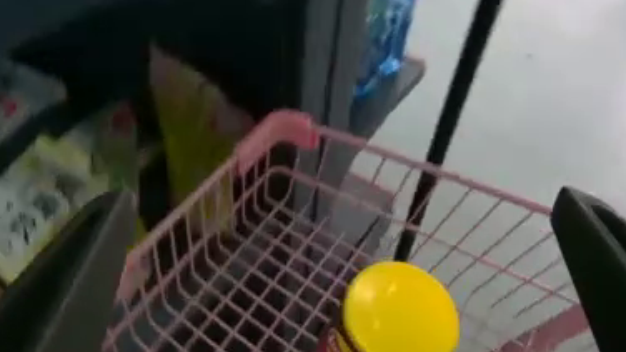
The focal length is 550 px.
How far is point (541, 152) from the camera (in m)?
1.650
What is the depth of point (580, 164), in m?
1.615
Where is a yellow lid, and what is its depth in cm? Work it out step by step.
Location: (402, 316)
Edges: (343, 318), (458, 318)
Size in the image = 458 - 343 = 115 px
Real size ≈ 7.1 cm
Distance from the camera = focal length · real size / size in the image = 550 · 7.1 / 115 = 34.0 cm
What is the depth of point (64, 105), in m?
0.823
